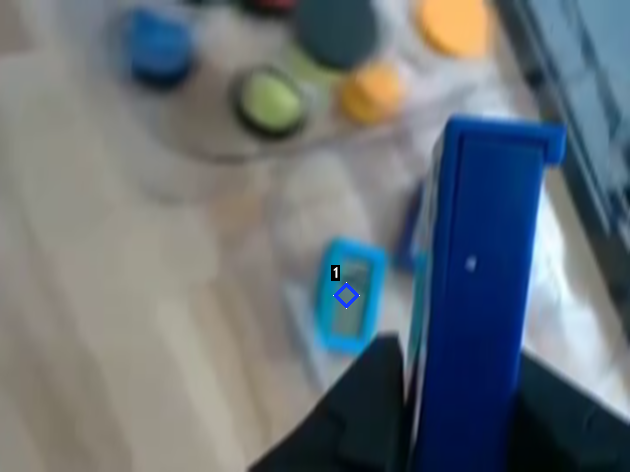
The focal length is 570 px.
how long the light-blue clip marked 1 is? 6.4 centimeters end to end.
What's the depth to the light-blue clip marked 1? Somewhere near 33.0 centimeters.
